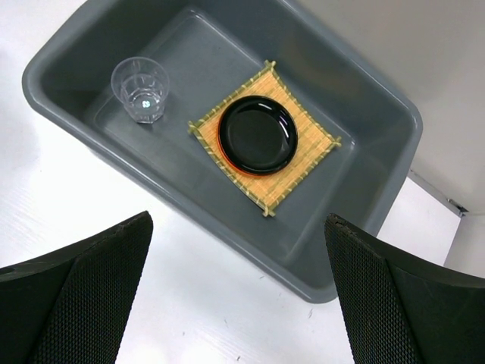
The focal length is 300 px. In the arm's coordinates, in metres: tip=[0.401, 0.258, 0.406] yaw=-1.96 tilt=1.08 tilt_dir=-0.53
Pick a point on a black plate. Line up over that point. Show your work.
Black plate: at (258, 134)
Where the gripper would land: (189, 231)
Error right in the image ≈ 0.118 m
Error up in the image ≈ 0.179 m
Image right, in the arm's axes = (cos(yaw), sin(yaw)) = (cos(-1.96), sin(-1.96)) = (-0.379, -0.925)
Image up, in the arm's axes = (-sin(yaw), cos(yaw)) = (0.925, -0.379)
Move = error right * image right + error up * image up = 0.118 * (-0.379, -0.925) + 0.179 * (0.925, -0.379) = (0.121, -0.177) m
New position = tip + move = (0.401, 0.258) + (0.121, -0.177) = (0.522, 0.081) m
Distance to move = sqrt(0.121^2 + (-0.177)^2) = 0.214 m
Lined up to begin with (within 0.02 m)? 0.214 >= 0.02, so no
